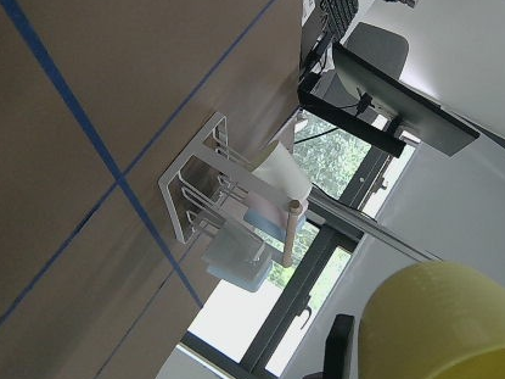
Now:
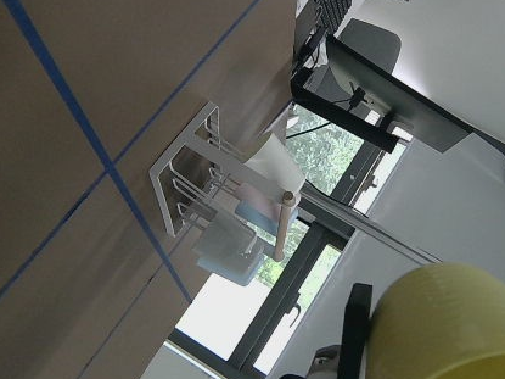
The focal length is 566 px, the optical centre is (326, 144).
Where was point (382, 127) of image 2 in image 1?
[390, 131]
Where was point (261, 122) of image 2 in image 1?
[268, 130]
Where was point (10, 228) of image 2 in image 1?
[24, 241]
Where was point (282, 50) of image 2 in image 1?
[289, 59]
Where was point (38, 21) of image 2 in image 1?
[49, 43]
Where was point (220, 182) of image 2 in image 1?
[229, 189]
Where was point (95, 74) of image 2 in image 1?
[104, 91]
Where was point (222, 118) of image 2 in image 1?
[229, 128]
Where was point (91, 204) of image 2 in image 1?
[102, 214]
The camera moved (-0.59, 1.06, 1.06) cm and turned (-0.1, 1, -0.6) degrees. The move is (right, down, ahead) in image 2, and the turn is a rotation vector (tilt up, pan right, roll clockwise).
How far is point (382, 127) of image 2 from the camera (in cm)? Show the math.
Match in image 1: (390, 131)
Lens distortion: small
Corrected for the turn = (390, 131) rotated by (0.1, -1, 0.6) degrees = (380, 131)
Disparity in y = 131 - 127 = 4 px, too small to triangulate
Depth by eye: about 127.8 cm
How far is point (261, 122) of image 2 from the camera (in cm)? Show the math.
Match in image 1: (268, 130)
Lens distortion: small
Corrected for the turn = (268, 130) rotated by (0.1, -1, 0.6) degrees = (258, 128)
Disparity in y = 128 - 122 = 6 px, too small to triangulate
Depth by eye: about 106.0 cm
